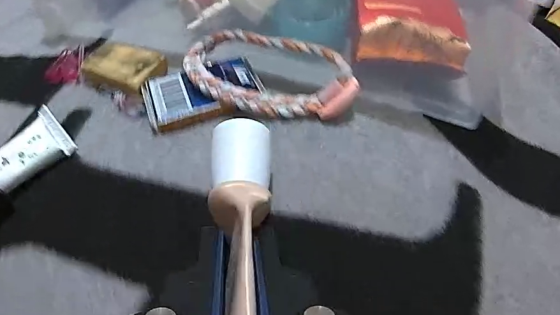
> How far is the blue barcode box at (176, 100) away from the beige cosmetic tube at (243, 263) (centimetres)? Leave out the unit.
8.9
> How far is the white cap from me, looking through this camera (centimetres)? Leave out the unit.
12.4
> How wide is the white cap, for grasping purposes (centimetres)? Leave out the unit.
1.9
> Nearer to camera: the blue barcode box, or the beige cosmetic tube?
beige cosmetic tube
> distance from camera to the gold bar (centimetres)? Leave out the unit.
18.2
